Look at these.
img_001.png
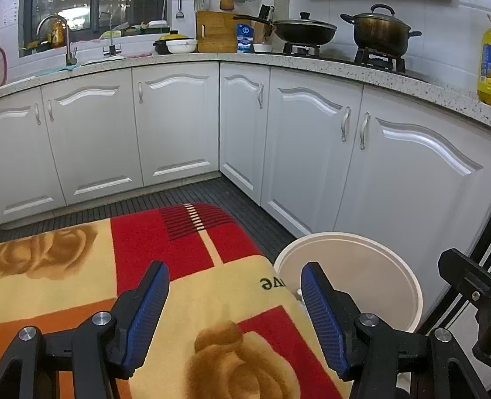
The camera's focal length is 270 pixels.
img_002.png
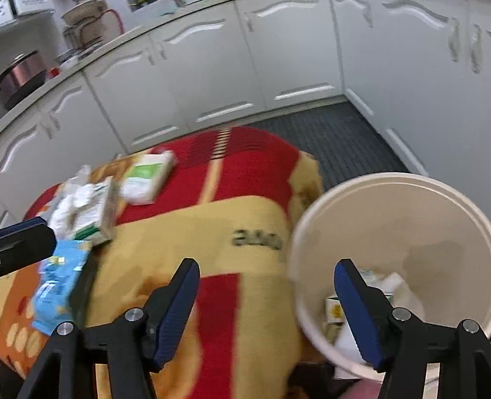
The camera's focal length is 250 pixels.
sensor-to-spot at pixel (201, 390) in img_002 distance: 5.5 in
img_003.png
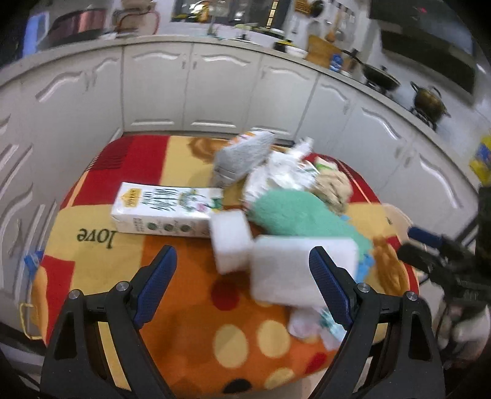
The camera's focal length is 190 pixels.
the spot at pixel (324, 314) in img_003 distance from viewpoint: 5.1 in
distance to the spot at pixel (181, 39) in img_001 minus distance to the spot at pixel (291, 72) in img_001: 15.5 in
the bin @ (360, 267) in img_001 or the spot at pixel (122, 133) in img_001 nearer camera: the bin @ (360, 267) in img_001
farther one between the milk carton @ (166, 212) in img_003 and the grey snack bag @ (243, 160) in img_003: the grey snack bag
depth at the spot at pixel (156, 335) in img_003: 4.8 in
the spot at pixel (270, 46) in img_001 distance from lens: 55.6 in
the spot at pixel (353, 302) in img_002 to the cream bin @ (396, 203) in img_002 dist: 11.8 in
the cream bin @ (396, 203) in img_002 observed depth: 12.7 in
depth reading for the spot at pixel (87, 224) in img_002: 10.3 in
